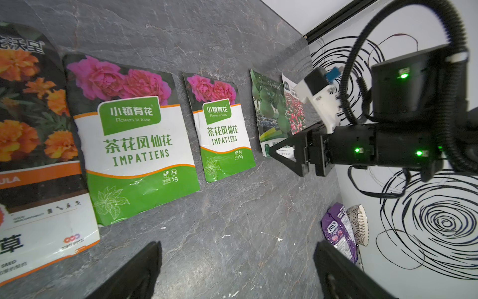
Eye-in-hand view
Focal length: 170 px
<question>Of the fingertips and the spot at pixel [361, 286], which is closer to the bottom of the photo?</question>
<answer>the spot at pixel [361, 286]</answer>
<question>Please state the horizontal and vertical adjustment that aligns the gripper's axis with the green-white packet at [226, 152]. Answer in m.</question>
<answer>left 0.016, then down 0.030</answer>
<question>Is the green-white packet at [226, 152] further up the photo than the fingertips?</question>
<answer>yes</answer>
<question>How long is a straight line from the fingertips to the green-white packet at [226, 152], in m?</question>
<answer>0.172</answer>
